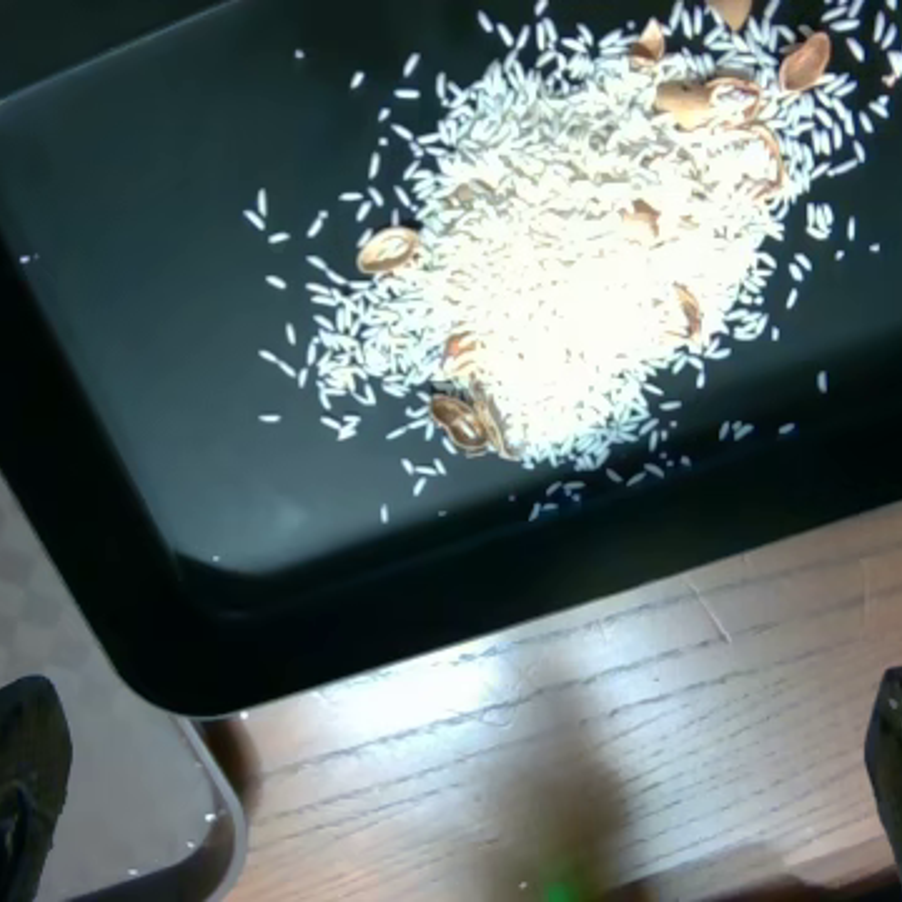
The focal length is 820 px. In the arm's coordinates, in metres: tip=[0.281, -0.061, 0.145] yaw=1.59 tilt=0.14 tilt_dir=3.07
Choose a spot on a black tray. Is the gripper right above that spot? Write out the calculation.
Black tray: pixel (61, 134)
Where the gripper would land: (447, 415)
Offset right in the image ≈ -0.105 m
Offset up in the image ≈ 0.080 m
Image right, in the arm's axes = (cos(yaw), sin(yaw)) = (cos(1.59), sin(1.59)) = (-0.019, 1.000)
Image up, in the arm's axes = (-sin(yaw), cos(yaw)) = (-1.000, -0.019)
Move = offset right × image right + offset up × image up = -0.105 × (-0.019, 1.000) + 0.080 × (-1.000, -0.019) = (-0.078, -0.107) m
Target = tip + move = (0.281, -0.061) + (-0.078, -0.107) = (0.203, -0.168) m
Distance to move = √((-0.078)² + (-0.107)²) = 0.132 m
Lined up (within 0.02 m)? 0.132 ≥ 0.02, so no
